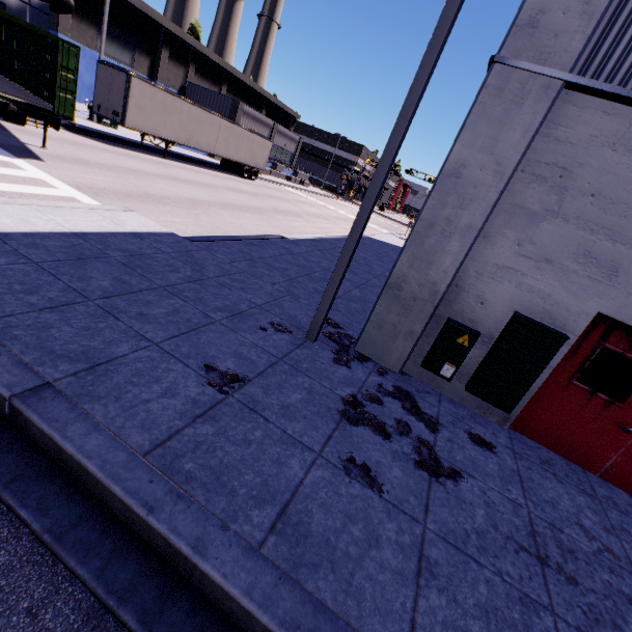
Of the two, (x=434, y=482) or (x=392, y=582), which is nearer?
(x=392, y=582)

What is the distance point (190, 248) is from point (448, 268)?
5.86m

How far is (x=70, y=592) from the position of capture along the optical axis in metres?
2.19

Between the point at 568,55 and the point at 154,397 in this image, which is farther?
the point at 568,55

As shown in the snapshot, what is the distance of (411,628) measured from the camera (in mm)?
2517

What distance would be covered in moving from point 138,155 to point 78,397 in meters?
21.3

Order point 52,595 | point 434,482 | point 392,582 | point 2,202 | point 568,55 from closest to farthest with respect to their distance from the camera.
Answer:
1. point 52,595
2. point 392,582
3. point 434,482
4. point 568,55
5. point 2,202

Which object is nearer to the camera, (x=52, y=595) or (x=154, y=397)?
(x=52, y=595)

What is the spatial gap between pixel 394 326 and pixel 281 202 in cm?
2132

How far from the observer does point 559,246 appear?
195 inches

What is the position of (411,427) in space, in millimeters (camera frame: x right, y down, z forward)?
(1379, 1599, 4832)

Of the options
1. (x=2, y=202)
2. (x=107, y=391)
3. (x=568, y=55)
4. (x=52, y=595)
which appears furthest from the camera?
(x=2, y=202)

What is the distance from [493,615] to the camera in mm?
2838

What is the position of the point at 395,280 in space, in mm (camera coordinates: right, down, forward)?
(1392, -623, 5797)

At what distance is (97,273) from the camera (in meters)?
5.34

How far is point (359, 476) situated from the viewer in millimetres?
3633

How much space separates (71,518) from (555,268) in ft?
21.1

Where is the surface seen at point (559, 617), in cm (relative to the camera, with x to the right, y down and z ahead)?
(220, 273, 305)

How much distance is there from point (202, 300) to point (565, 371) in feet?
20.2

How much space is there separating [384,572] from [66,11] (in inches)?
1153

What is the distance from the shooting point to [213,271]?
7248mm

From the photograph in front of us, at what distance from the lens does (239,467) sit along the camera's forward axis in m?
3.17

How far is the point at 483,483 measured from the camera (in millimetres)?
4325
